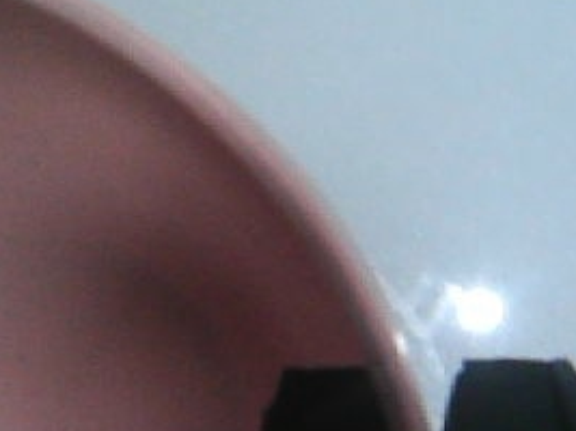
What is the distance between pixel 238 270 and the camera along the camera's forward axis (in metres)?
0.154

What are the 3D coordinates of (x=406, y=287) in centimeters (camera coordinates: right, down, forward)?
(4.1, 2.5, 36.9)

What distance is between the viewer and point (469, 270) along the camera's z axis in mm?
373

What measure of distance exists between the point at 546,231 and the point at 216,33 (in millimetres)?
158

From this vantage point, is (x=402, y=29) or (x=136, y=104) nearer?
(x=136, y=104)

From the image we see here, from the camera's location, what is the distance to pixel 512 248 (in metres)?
0.378

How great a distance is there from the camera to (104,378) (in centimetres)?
16.6

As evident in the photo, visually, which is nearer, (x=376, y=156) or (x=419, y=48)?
(x=376, y=156)

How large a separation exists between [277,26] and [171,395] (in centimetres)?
29.6

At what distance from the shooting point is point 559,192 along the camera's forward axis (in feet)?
1.290

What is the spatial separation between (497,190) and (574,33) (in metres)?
0.094

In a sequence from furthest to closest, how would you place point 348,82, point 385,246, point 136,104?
point 348,82, point 385,246, point 136,104

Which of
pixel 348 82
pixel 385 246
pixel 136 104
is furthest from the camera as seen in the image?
pixel 348 82

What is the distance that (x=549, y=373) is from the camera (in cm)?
11.2

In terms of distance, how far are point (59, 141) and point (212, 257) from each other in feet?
0.088

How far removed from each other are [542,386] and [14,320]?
8.7 centimetres

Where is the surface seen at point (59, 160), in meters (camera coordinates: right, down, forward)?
(-0.031, -0.008, 0.150)

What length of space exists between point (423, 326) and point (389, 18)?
0.486 feet

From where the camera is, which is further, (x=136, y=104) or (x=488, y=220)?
(x=488, y=220)

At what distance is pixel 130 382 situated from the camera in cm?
16.6

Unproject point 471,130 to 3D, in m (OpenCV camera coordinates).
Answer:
(0.072, -0.033, 0.410)

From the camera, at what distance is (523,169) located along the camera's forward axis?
0.399 m

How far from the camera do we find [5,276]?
0.162 m
